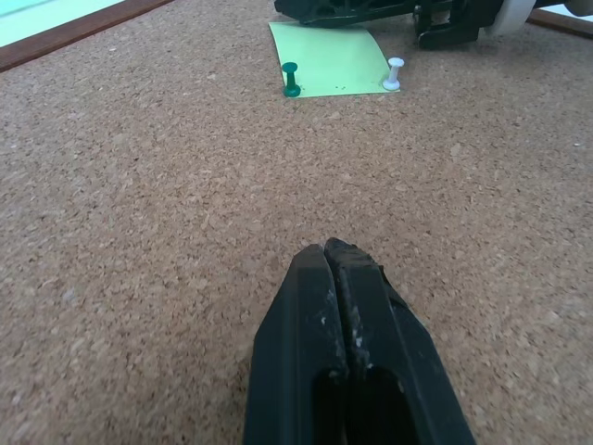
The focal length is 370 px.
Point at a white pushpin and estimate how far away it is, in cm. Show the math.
Pixel: (394, 74)
Edges: (390, 89), (396, 58)
Size in the image = √((396 − 390)² + (89 − 58)²) = 32 px
Real size ≈ 1.3 cm
Depth = focal length × real size ÷ size in the image = 370 × 1.3 ÷ 32 = 15.0 cm
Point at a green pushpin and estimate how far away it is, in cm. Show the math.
Pixel: (291, 80)
Edges: (289, 62), (292, 96)
Size in the image = √((292 − 289)² + (96 − 62)²) = 34 px
Real size ≈ 1.4 cm
Depth = focal length × real size ÷ size in the image = 370 × 1.4 ÷ 34 = 15.2 cm
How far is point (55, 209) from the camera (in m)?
0.12
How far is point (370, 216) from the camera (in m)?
0.12
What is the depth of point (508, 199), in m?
0.12
